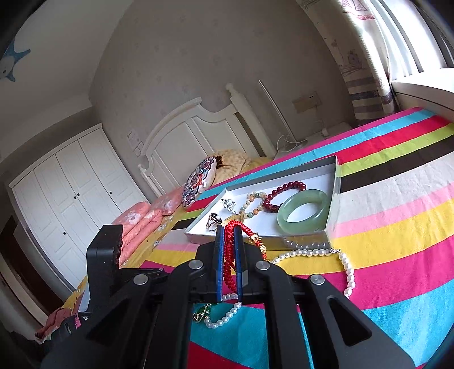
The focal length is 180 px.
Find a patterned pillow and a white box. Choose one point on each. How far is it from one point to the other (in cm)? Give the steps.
Patterned pillow: at (201, 178), depth ≈ 101.9 cm
White box: at (320, 174), depth ≈ 28.8 cm
Offset in the image plane ≈ 32.9 cm
Depth offset = 101.9 - 28.8 = 73.1 cm
Total distance = √(offset in the image plane² + depth offset²) = √(32.9² + 73.1²) = 80.2 cm
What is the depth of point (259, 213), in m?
0.314
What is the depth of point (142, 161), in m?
1.960
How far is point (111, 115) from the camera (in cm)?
178.5
